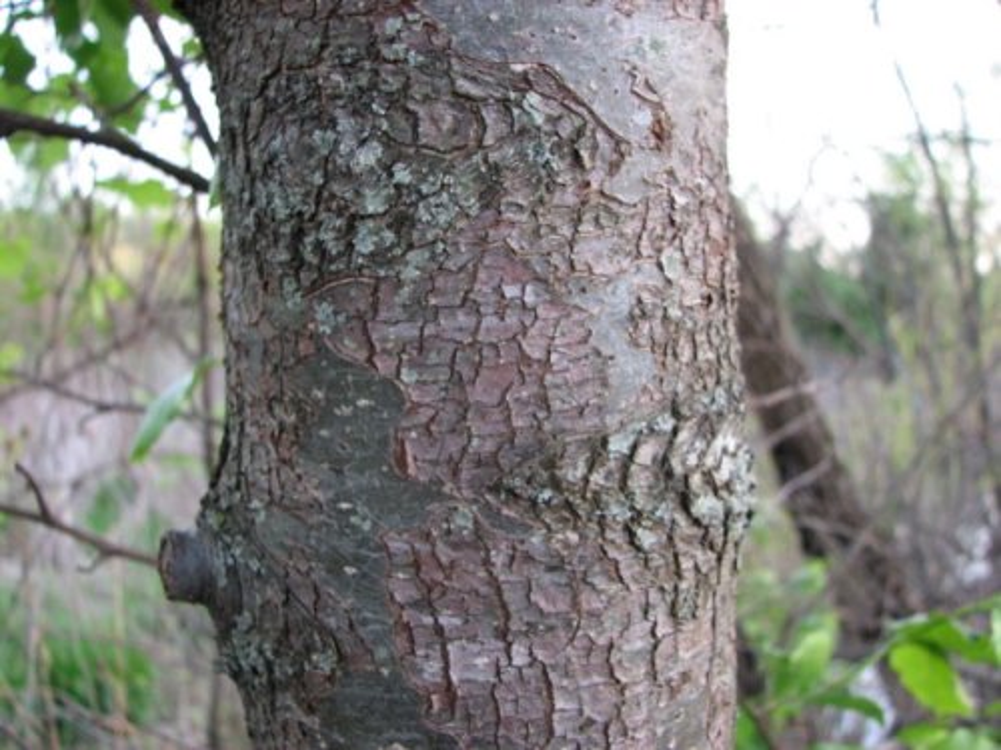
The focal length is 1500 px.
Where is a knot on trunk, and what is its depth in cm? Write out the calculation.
Position in the image: (187, 569)
Endpoints: (173, 531), (199, 603)
Size in pixels = sqrt((199 - 173)**2 + (603 - 531)**2) = 77 px
True size ~ 3.5 cm
Distance from the camera = focal length * true size / size in pixels = 1500 * 3.5 / 77 = 68.2 cm
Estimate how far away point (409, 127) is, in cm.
63.6
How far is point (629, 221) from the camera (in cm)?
65.0
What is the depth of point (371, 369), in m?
0.64
